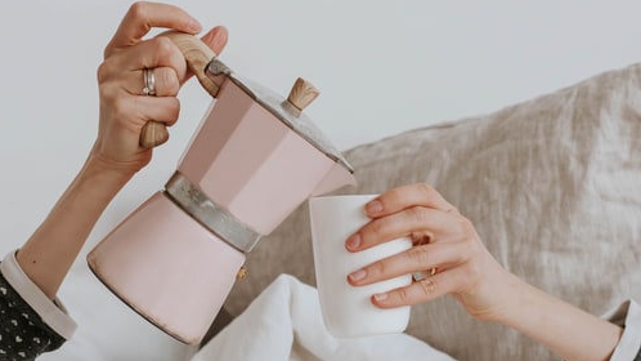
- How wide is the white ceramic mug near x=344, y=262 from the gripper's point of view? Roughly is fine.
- 7 cm
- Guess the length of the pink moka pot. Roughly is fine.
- 19 cm
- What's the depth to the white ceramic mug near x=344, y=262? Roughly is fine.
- 118 cm
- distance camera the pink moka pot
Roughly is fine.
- 113 cm
